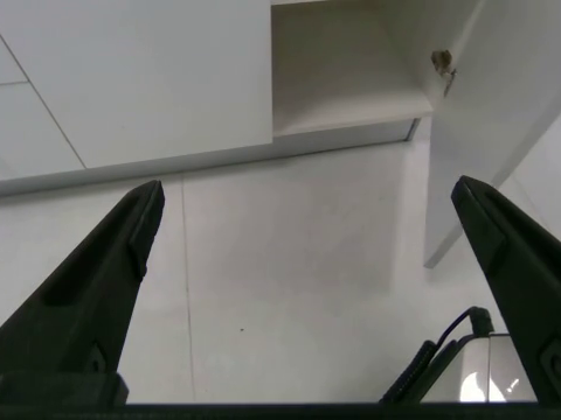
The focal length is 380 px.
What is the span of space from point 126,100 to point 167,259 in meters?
0.301

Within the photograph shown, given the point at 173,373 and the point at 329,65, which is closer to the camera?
the point at 173,373

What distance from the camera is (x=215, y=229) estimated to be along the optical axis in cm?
77.9

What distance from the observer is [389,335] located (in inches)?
25.75

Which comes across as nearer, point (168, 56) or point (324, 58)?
point (168, 56)

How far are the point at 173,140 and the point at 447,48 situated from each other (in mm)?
553

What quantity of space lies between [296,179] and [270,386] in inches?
17.07

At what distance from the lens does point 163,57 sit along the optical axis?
0.575 metres

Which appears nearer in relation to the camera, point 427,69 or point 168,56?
point 168,56

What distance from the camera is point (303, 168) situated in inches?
34.15

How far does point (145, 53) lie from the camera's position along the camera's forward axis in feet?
1.846

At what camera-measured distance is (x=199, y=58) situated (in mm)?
590

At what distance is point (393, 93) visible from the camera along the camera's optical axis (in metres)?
0.827

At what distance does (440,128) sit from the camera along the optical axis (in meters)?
0.799

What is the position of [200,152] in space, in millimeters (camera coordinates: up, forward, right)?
(114, 752, -157)

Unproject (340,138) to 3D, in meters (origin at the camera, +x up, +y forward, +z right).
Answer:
(0.165, 0.871, 0.139)

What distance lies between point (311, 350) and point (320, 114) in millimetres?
464

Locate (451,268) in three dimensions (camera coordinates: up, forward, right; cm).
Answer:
(-11.5, 72.9, 33.3)

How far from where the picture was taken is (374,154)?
0.890 meters

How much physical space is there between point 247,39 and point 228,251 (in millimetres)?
385

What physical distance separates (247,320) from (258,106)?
1.263 feet
